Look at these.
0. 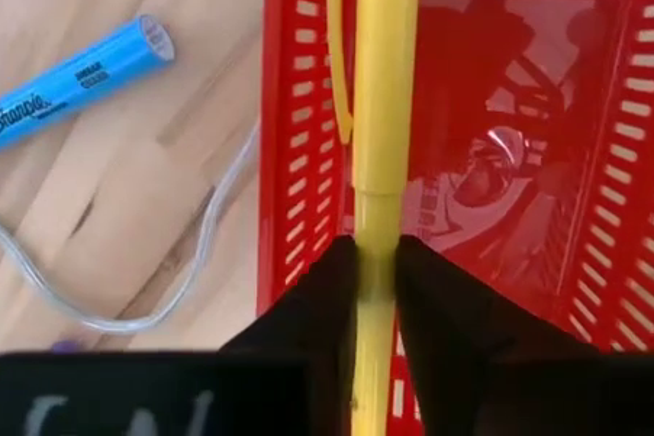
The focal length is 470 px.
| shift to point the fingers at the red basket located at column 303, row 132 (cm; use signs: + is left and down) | +1.9, -2.2 |
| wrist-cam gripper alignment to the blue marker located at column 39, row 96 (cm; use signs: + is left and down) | +11.6, -2.7 |
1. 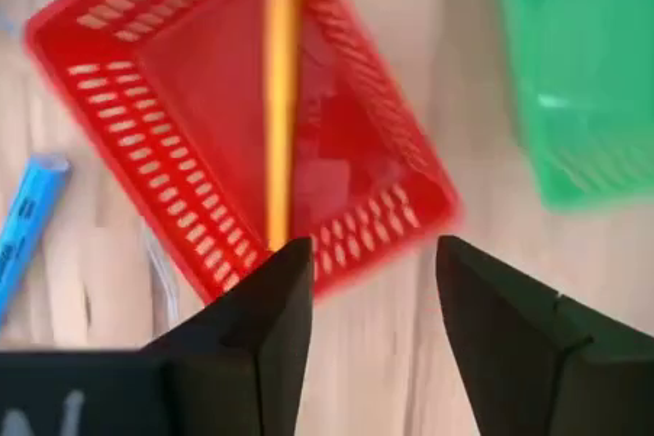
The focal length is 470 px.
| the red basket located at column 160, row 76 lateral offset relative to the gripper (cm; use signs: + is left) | +9.8 |
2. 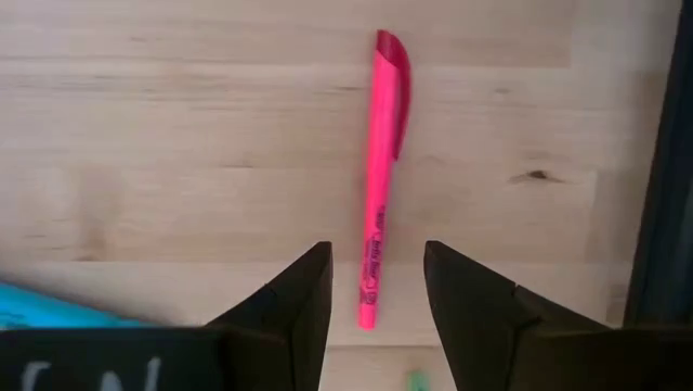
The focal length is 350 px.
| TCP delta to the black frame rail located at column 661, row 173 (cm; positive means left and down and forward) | -13.8, -1.1, +6.2 |
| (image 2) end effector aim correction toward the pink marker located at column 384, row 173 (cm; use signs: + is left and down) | -0.5, -1.2 |
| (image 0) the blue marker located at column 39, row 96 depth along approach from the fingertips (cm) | 6.9 |
